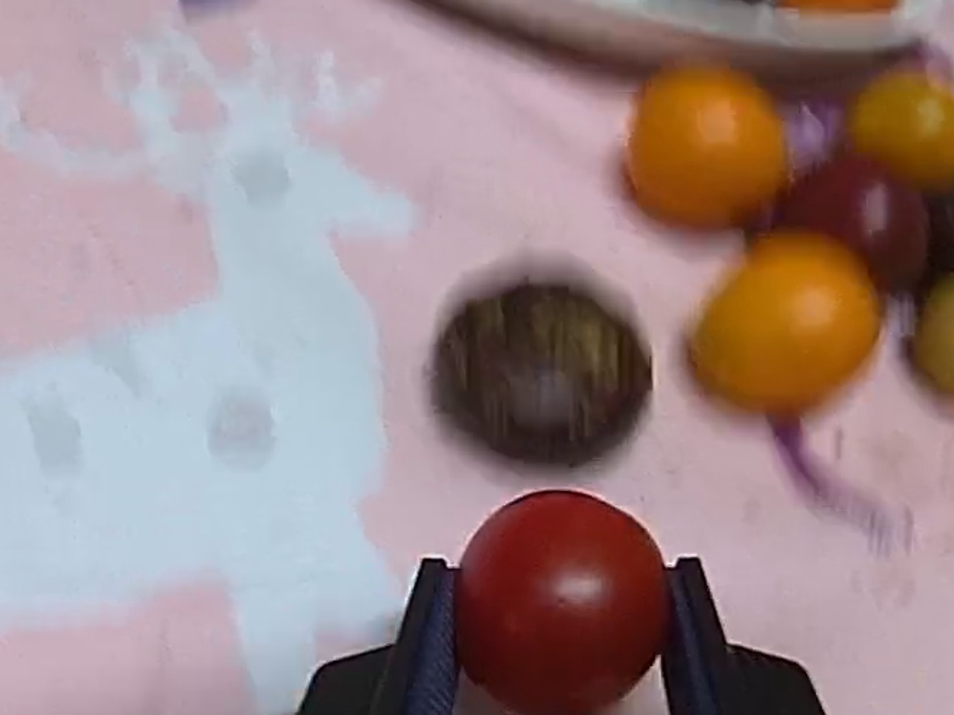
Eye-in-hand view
<question>Looking at this image, is the dark round fruit at pixel 542,375 narrow enough for a gripper whose fingers open to 3 cm? Return JSON.</question>
<answer>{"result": false}</answer>
<question>The spot occupied by the dark round fruit at pixel 542,375 is where the small red fruit at pixel 563,605 needs to end up; what move in the camera's left/right, up/down and forward/back directions gets it there? In centimeters, please. Positive means right and up and forward. Return JSON.</question>
<answer>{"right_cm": -0.3, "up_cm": 2.8, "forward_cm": 5.0}</answer>
